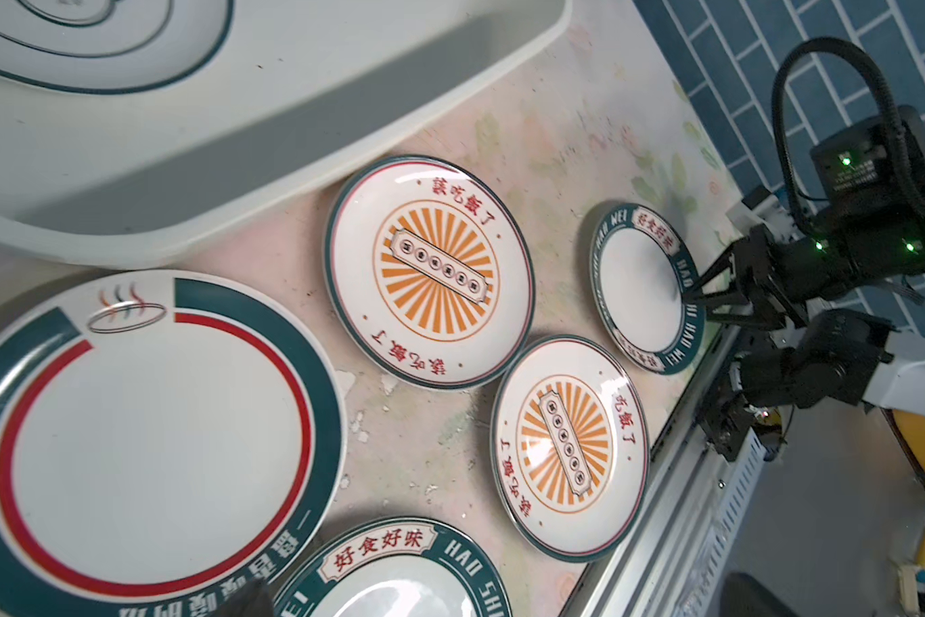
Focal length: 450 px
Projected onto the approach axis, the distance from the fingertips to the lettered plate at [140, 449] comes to 0.14 m.
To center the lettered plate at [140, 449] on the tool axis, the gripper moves 0.19 m left and 0.08 m down.
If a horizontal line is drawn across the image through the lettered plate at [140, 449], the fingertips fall below it.
